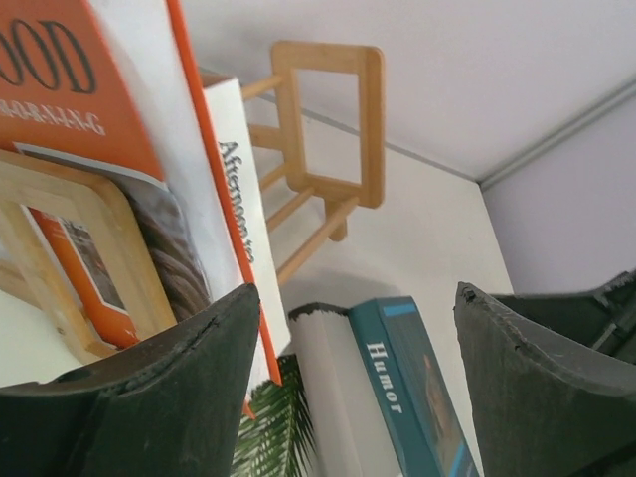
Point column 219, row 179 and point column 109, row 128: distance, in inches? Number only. 2.2
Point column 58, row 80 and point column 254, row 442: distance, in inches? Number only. 13.4
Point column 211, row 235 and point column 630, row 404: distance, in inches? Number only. 8.2
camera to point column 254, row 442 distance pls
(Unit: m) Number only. 0.413
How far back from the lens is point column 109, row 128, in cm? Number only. 21.1
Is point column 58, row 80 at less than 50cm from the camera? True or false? True
